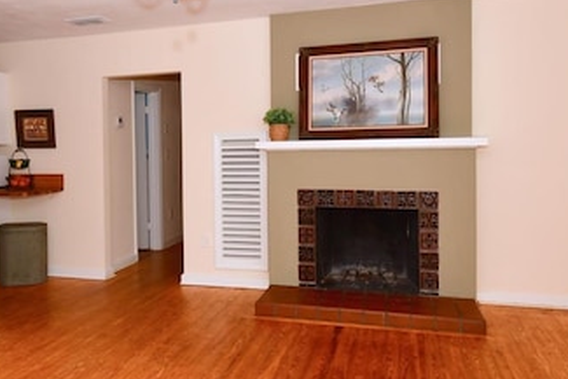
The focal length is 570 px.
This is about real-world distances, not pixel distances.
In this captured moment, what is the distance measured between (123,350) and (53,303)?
145 centimetres

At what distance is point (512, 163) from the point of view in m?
4.71

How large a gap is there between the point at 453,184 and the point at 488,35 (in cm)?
119

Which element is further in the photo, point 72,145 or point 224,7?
point 72,145

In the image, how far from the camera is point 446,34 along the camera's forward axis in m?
4.65

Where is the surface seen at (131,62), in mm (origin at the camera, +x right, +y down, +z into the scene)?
(-1477, -1229, 5422)

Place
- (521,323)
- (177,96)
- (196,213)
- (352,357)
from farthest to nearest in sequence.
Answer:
(177,96)
(196,213)
(521,323)
(352,357)

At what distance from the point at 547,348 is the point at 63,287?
4027 mm

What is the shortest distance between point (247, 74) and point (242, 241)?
153cm

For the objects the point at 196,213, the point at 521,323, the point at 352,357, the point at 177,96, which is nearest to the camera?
the point at 352,357

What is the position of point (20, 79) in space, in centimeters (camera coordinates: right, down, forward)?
(-271, -113, 565)

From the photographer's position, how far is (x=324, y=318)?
14.0 feet

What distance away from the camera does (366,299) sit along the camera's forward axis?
4.48m

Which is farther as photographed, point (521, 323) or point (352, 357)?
point (521, 323)

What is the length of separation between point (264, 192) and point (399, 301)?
4.97 feet

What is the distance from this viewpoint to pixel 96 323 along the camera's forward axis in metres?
4.13

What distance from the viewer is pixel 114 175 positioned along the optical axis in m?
5.77

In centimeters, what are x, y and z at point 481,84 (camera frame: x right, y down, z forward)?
(154, -83, 471)

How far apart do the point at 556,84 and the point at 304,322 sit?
2637 mm

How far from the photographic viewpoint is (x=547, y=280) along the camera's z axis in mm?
4691

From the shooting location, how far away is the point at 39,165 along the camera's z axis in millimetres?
5700

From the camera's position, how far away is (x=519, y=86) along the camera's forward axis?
4666mm

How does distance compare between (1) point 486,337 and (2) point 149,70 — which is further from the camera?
(2) point 149,70
